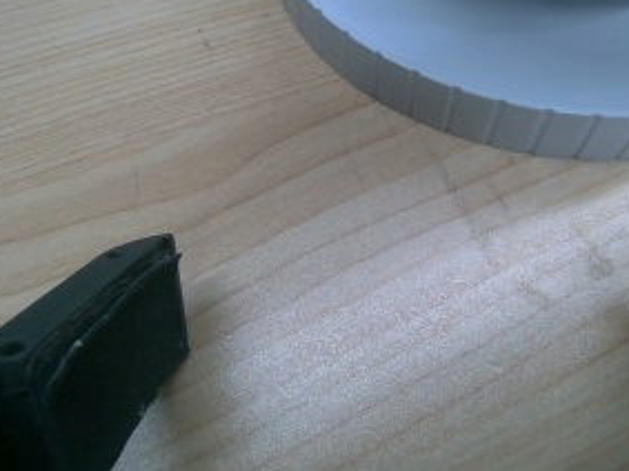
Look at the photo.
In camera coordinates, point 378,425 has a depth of 4 inches.
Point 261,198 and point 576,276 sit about 3 inches from each other.
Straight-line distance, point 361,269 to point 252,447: 2 inches.
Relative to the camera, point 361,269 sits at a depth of 5 inches.
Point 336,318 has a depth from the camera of 5 inches.
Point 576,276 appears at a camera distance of 4 inches.
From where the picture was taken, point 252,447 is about 4 inches away.
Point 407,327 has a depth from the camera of 4 inches.
